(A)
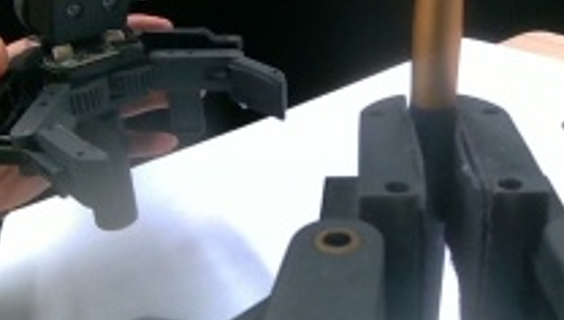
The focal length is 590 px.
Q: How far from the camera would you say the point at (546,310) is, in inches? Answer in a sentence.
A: From where the picture was taken, the point at (546,310) is about 2.8 inches away.
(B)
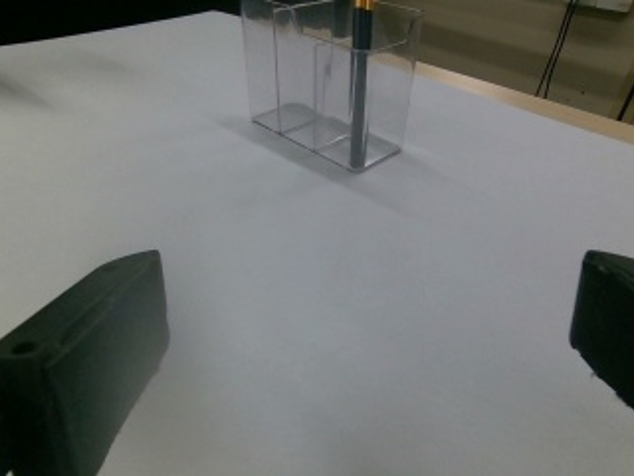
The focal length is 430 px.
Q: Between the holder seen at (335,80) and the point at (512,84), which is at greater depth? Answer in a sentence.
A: Depth comparison of the holder seen at (335,80) and the point at (512,84): the farther is the point at (512,84).
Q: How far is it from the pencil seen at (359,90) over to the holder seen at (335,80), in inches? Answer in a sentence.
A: The 3D distance between the pencil seen at (359,90) and the holder seen at (335,80) comes to 0.8 inches.
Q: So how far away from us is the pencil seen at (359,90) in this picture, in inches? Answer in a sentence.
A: Measured from the camera, the pencil seen at (359,90) is 10.6 inches away.
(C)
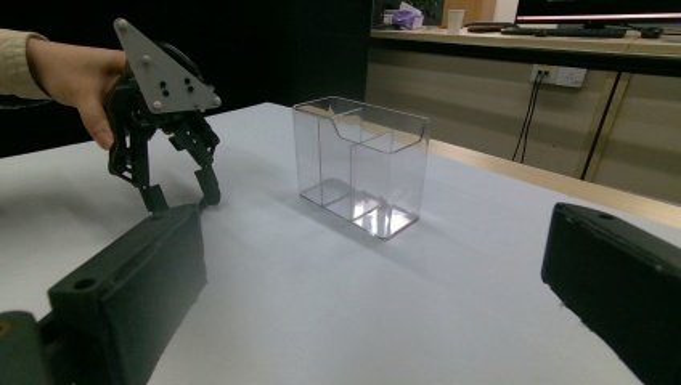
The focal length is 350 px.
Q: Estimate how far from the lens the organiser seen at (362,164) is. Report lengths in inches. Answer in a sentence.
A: From the viewpoint of this photo, the organiser seen at (362,164) is 11.6 inches away.
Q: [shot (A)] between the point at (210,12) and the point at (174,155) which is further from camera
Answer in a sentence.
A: Checking the point at (210,12) against the point at (174,155), the farther from the camera turns out to be the point at (210,12).
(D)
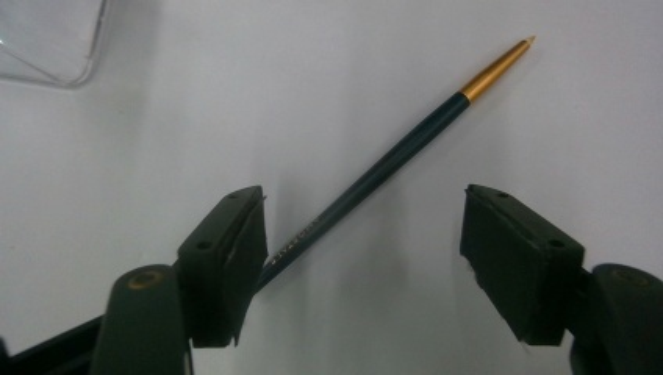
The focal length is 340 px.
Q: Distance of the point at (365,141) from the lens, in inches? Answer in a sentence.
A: In this image, the depth of the point at (365,141) is roughly 5.2 inches.
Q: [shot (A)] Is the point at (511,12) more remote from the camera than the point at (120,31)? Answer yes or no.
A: Yes
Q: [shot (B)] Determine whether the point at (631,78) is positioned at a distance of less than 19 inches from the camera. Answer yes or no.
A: No
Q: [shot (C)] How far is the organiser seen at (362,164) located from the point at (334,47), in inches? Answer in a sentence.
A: A string stretched from the organiser seen at (362,164) to the point at (334,47) would measure 48.3 inches.
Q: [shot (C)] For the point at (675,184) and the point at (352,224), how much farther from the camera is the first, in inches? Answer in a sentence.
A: Measured from the camera, the point at (675,184) sits behind the point at (352,224) by 32.7 inches.
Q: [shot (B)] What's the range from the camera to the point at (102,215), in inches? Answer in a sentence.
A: The point at (102,215) appears at a camera distance of 10.5 inches.
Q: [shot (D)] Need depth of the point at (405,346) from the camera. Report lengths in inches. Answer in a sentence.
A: Along the camera's viewing axis, the point at (405,346) is 4.9 inches out.
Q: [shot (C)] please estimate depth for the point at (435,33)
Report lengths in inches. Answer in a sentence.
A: In camera coordinates, the point at (435,33) has a depth of 61.1 inches.
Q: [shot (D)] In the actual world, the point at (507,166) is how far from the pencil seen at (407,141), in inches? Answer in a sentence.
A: As the crow flies, the point at (507,166) to the pencil seen at (407,141) is 1.6 inches.
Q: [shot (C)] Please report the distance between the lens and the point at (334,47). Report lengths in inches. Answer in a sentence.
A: From the lens, the point at (334,47) is about 54.7 inches away.
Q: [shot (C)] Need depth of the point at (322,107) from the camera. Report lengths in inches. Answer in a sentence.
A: Along the camera's viewing axis, the point at (322,107) is 14.4 inches out.
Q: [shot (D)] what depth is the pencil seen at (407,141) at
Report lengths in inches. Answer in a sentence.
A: Measured from the camera, the pencil seen at (407,141) is 5.0 inches away.
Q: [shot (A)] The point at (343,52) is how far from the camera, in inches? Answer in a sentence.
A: The camera sees the point at (343,52) at a depth of 54.6 inches.
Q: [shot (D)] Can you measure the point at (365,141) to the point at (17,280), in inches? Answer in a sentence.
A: As the crow flies, the point at (365,141) to the point at (17,280) is 5.4 inches.
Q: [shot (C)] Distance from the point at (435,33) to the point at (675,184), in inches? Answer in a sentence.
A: The actual distance between the point at (675,184) and the point at (435,33) is close to 41.5 inches.
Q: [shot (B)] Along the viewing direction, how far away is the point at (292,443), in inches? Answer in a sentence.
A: The z-distance from the camera to the point at (292,443) is 6.2 inches.
